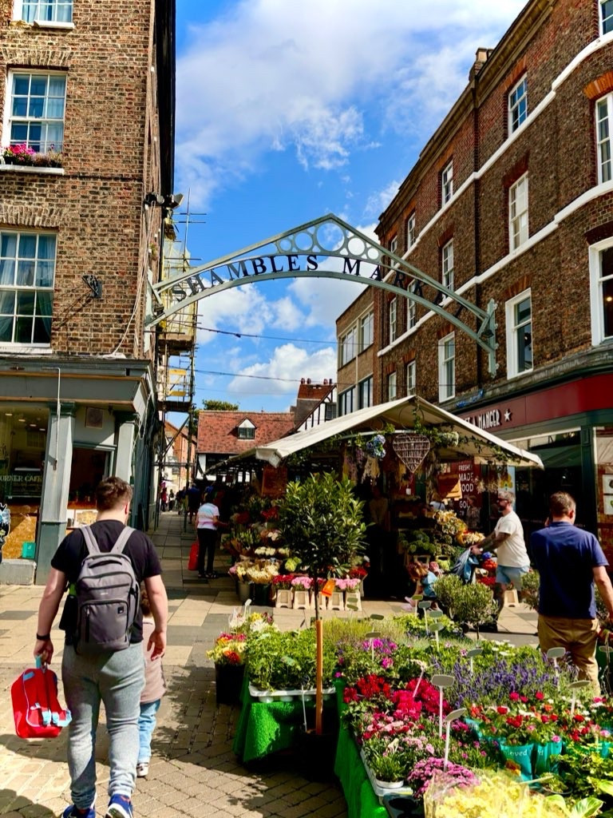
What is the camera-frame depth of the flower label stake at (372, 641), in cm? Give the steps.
Opposite edges: (367, 632), (374, 660)
Physical size parallel to the image plane ≈ 19.4 cm
Apparent size = √((374 − 367)² + (660 − 632)²) = 29 px
Focal length ≈ 640 px
Distance from the camera = focal length × physical size ÷ apparent size = 640 × 19.4 ÷ 29 = 428.1 cm
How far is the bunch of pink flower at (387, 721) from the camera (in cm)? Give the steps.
Opposite edges: (364, 729), (420, 717)
Physical size parallel to the image plane ≈ 31.2 cm
Apparent size = √((420 − 364)² + (729 − 717)²) = 57 px
Distance from the camera = focal length × physical size ÷ apparent size = 640 × 31.2 ÷ 57 = 350.3 cm
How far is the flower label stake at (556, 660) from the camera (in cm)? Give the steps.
Opposite edges: (547, 650), (559, 686)
Physical size parallel to the image plane ≈ 23.3 cm
Apparent size = √((559 − 547)² + (686 − 650)²) = 38 px
Distance from the camera = focal length × physical size ÷ apparent size = 640 × 23.3 ÷ 38 = 392.4 cm
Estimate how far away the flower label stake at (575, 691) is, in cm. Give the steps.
Opposite edges: (588, 681), (571, 717)
Physical size parallel to the image plane ≈ 21.6 cm
Apparent size = √((588 − 571)² + (717 − 681)²) = 40 px
Distance from the camera = focal length × physical size ÷ apparent size = 640 × 21.6 ÷ 40 = 345.6 cm
